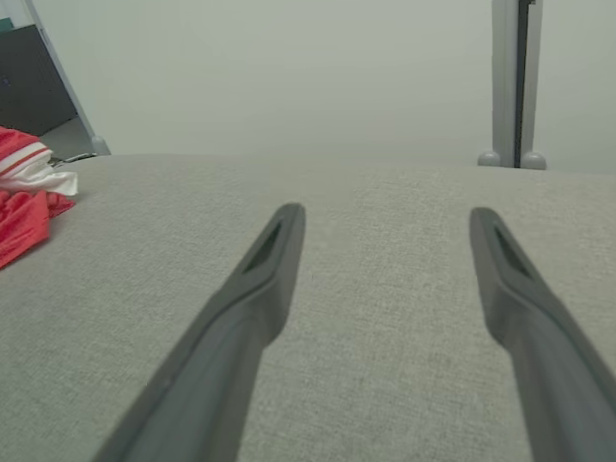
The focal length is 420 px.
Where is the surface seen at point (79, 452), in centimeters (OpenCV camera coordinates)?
(-11.0, 10.9, 23.6)

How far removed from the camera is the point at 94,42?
0.966 metres

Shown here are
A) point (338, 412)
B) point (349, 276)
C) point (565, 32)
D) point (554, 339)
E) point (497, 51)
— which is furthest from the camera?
point (497, 51)

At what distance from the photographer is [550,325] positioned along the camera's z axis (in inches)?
2.69

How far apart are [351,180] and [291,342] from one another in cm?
20.5

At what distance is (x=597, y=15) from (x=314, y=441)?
1.937ft

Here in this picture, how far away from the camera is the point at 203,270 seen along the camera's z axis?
1.089ft

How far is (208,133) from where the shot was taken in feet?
3.144

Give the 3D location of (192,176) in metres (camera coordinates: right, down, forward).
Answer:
(-0.128, -0.063, 0.509)

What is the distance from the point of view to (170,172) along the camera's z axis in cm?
54.2

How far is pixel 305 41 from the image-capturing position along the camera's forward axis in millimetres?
709

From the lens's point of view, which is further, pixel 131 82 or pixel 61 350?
pixel 131 82

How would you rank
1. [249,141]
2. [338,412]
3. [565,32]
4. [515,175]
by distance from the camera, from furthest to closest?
[249,141], [565,32], [515,175], [338,412]

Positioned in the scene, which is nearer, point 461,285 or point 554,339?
point 554,339

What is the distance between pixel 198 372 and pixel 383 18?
66.1 centimetres

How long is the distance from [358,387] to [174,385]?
0.164 m

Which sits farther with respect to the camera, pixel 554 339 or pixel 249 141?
pixel 249 141

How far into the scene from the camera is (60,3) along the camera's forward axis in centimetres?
94.8

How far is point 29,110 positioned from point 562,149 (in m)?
2.262

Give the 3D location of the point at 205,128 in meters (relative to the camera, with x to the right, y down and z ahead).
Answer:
(-0.216, -0.224, 0.954)

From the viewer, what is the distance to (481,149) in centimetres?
65.8

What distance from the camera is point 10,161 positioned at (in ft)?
1.519

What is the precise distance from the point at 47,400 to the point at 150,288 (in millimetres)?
87
